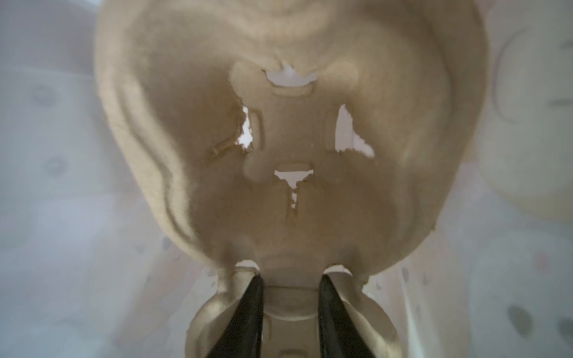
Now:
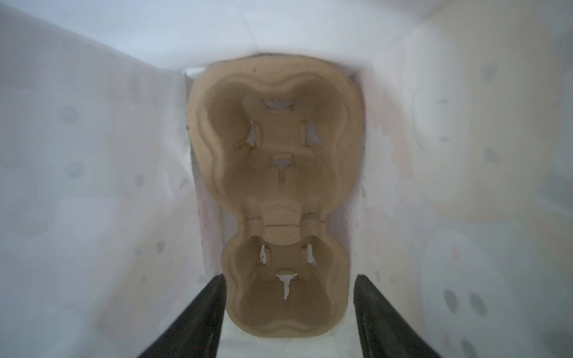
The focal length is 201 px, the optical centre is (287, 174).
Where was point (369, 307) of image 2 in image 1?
on the gripper
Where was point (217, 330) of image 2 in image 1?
on the gripper
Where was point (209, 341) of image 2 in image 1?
on the gripper
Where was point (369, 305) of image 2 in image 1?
on the gripper
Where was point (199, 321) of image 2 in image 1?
on the gripper
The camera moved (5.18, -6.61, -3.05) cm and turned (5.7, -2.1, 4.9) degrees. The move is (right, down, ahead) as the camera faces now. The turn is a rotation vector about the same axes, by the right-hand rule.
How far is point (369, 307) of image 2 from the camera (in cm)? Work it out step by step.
Same point in image 1: it moves with the camera, so can't triangulate
Depth by eye ≈ 7.2 cm
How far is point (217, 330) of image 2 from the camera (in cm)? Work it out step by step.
Same point in image 1: it moves with the camera, so can't triangulate
Depth by eye ≈ 7.5 cm
